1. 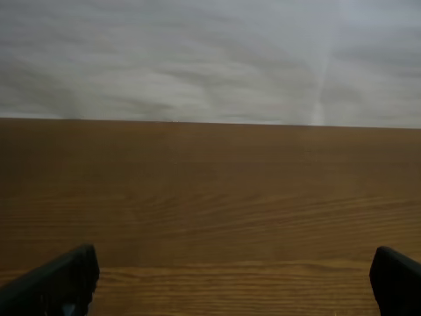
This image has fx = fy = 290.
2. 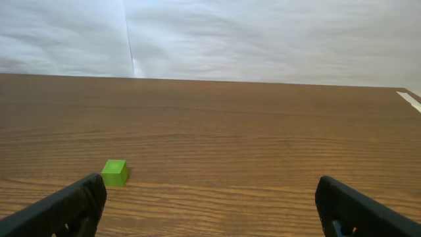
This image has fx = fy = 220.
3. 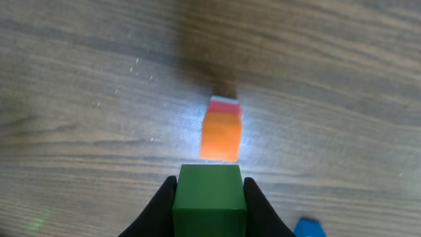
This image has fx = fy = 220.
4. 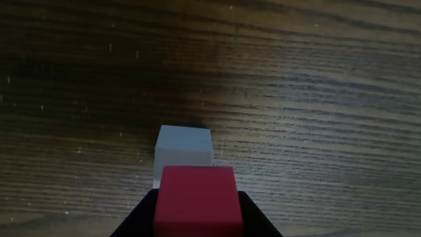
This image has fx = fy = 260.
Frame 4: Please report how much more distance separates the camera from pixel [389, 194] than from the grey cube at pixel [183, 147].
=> 4.7 centimeters.
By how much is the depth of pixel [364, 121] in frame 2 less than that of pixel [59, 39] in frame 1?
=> 9.0 centimeters.
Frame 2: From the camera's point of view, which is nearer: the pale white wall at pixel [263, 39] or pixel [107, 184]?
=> Pixel [107, 184].
